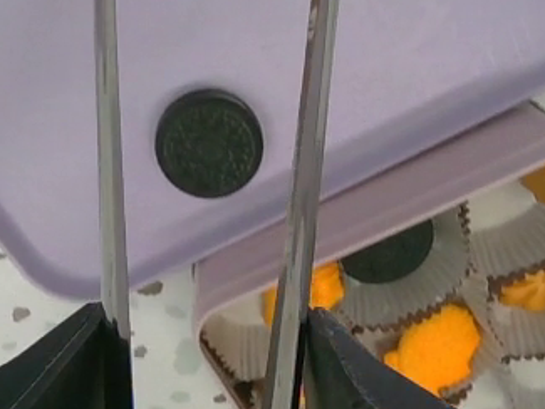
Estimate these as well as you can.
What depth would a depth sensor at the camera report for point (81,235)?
Approx. 30.0 centimeters.

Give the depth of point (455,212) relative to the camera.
Approx. 28.4 centimeters.

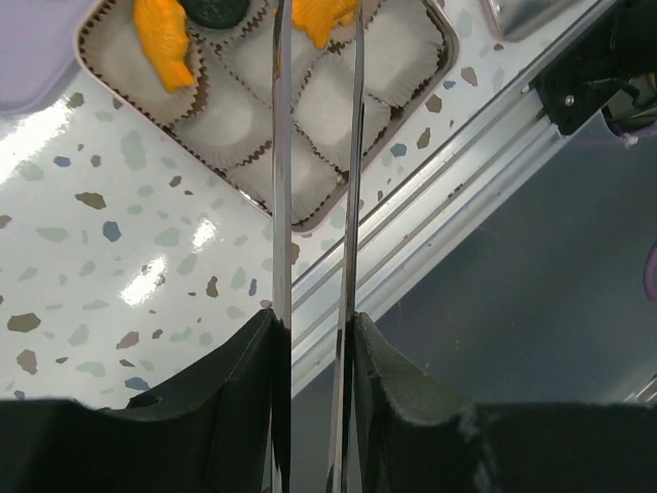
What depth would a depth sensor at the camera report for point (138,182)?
Approx. 29.2 centimeters.

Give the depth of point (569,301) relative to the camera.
Approx. 47.2 centimeters.

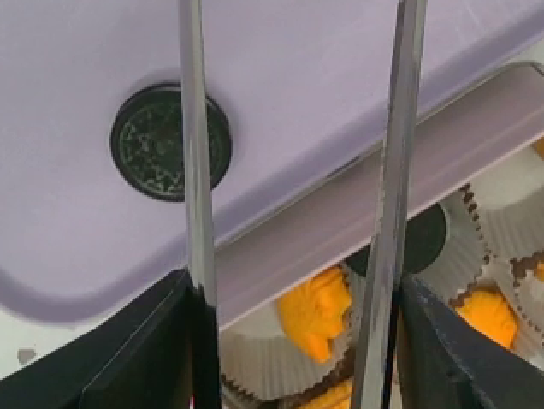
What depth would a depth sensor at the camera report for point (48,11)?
Approx. 24.6 centimeters.

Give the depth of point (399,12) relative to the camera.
Approx. 24.6 centimeters.

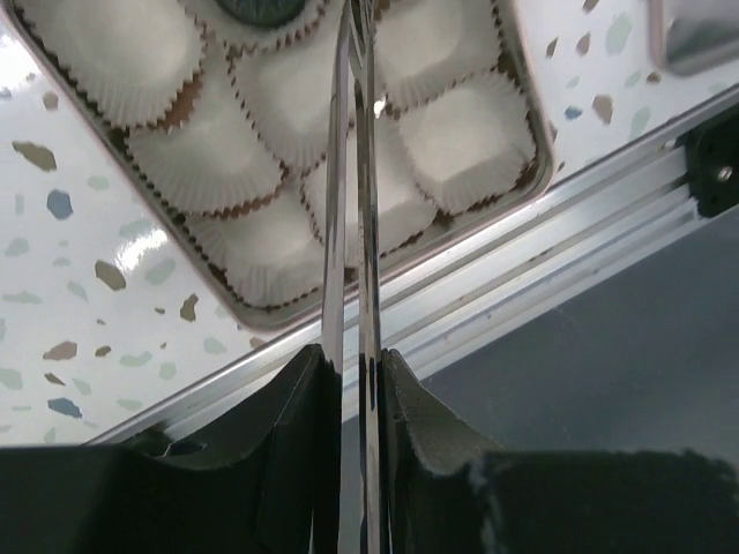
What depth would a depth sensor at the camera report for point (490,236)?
Approx. 30.2 centimeters.

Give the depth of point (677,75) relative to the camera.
Approx. 27.8 centimeters.

